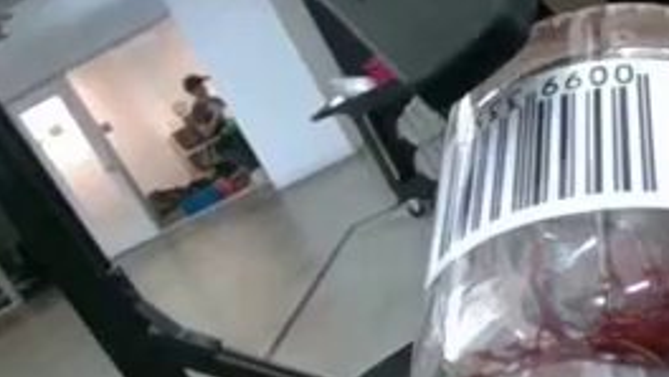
Which is farther out, the surface at <44, 3> or the surface at <510, 77>?
the surface at <44, 3>

Find the distance between the surface at <54, 64> and the camera. [cm]
509.5 cm

The surface at <500, 148> closer than 6 cm to the lens?
no

Which is the more distant of the surface at <130, 221> and the surface at <535, 178>?
the surface at <130, 221>

Can you tell how far the surface at <629, 145> is from the camera? [cm]
7.4 cm

Tell me how far it is between the surface at <130, 221> and the surface at <54, 64>. [cm]
96.9 cm

